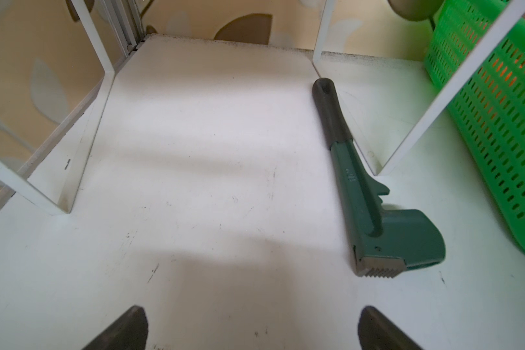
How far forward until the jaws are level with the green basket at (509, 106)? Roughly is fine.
Around 13 cm
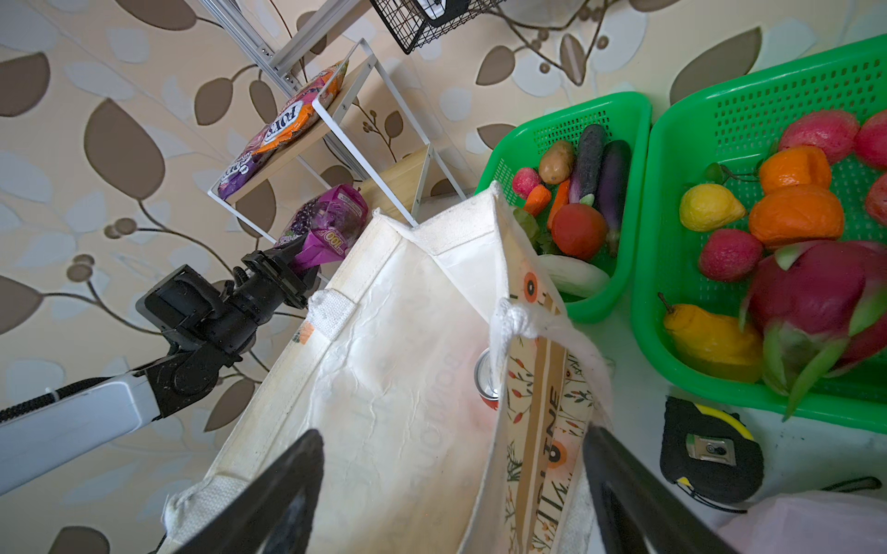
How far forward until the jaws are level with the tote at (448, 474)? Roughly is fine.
Around 13 cm
